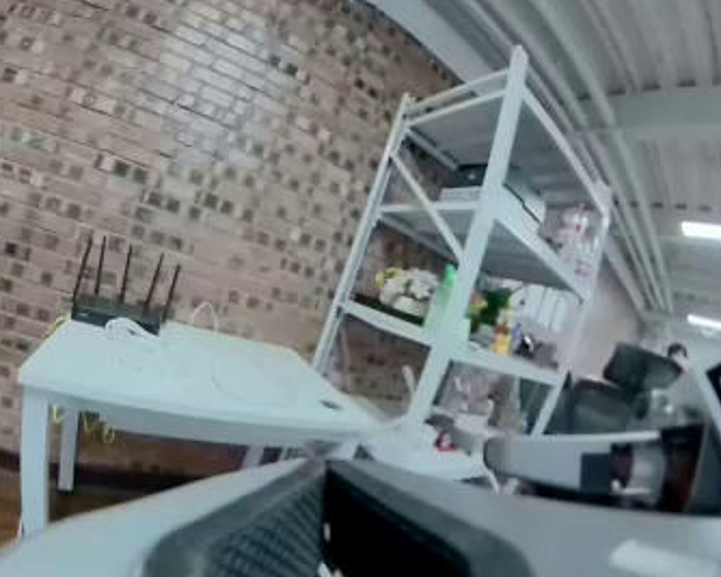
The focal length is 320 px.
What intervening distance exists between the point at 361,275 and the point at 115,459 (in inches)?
48.95

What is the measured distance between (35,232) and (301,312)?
997 millimetres

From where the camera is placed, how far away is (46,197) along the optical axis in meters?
0.715

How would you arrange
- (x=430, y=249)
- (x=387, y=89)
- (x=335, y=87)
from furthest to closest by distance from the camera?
1. (x=430, y=249)
2. (x=387, y=89)
3. (x=335, y=87)

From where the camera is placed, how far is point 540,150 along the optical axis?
3.800ft

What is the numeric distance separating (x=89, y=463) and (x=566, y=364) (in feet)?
6.672

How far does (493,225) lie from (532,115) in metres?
0.414

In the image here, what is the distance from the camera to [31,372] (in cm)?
37.1

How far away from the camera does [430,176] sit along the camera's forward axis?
1540mm

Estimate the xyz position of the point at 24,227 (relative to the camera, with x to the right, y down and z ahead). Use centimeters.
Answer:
(-102.9, -20.5, 68.7)

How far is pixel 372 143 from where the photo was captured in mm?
1335

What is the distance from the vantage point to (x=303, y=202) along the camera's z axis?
1212 mm

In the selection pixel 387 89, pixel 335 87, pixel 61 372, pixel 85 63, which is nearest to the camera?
pixel 61 372

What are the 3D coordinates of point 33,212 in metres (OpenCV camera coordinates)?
(-1.001, -0.253, 0.698)

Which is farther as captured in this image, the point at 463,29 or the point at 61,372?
the point at 463,29

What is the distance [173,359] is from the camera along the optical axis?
2.301 ft

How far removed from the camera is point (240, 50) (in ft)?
3.193

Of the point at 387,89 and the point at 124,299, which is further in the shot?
the point at 387,89

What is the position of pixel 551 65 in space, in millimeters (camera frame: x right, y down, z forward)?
(1016, -1136, 1420)

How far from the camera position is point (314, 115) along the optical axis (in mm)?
1175

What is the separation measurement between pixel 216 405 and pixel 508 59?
6.800ft

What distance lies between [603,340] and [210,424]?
4100mm

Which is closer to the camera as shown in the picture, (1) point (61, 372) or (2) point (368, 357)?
(1) point (61, 372)
